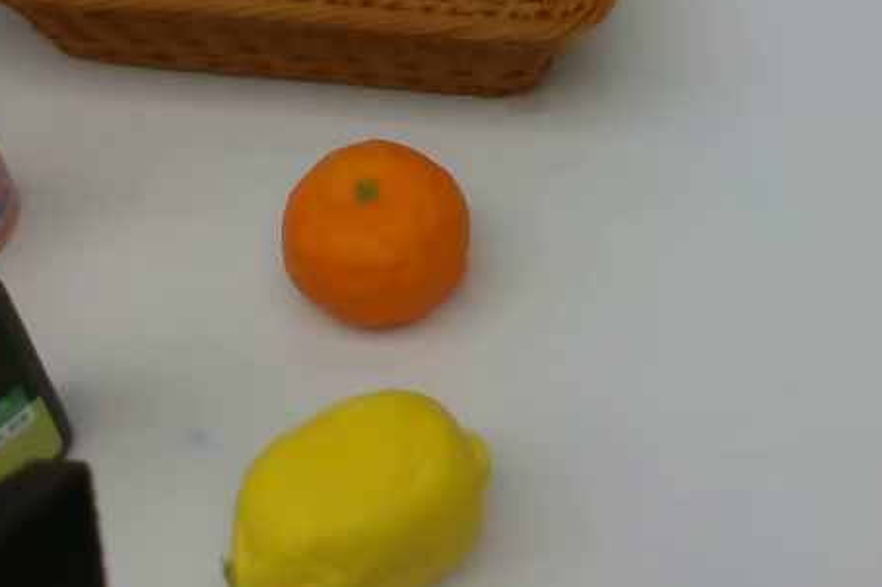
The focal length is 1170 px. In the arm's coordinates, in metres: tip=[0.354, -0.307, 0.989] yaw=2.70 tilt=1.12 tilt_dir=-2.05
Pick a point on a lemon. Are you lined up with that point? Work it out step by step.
Lemon: at (362, 506)
Going straight down, the gripper lands: below the image
Gap right in the image: about -0.042 m
Gap up in the image: about 0.114 m
Image right, in the arm's axes = (cos(yaw), sin(yaw)) = (cos(2.70), sin(2.70)) = (-0.904, 0.427)
Image up, in the arm's axes = (-sin(yaw), cos(yaw)) = (-0.427, -0.904)
Move = gap right * image right + gap up * image up = -0.042 * (-0.904, 0.427) + 0.114 * (-0.427, -0.904) = (-0.011, -0.121) m
New position = tip + move = (0.354, -0.307) + (-0.011, -0.121) = (0.343, -0.428) m
Length of the move = sqrt((-0.011)^2 + (-0.121)^2) = 0.121 m
Lined up (within 0.02 m)? 0.121 >= 0.02, so no
